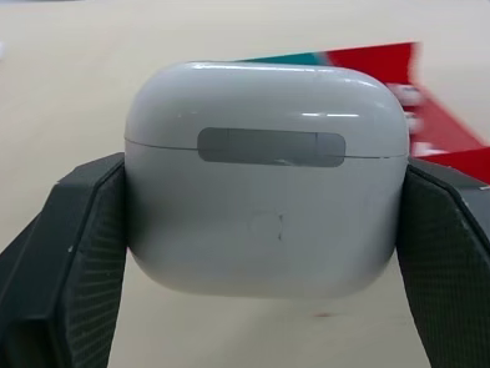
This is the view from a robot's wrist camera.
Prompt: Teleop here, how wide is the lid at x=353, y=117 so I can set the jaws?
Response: 1.5 centimeters

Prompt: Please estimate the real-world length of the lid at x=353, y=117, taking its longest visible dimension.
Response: 4.8 centimeters

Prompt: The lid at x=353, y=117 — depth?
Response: 8.3 centimeters

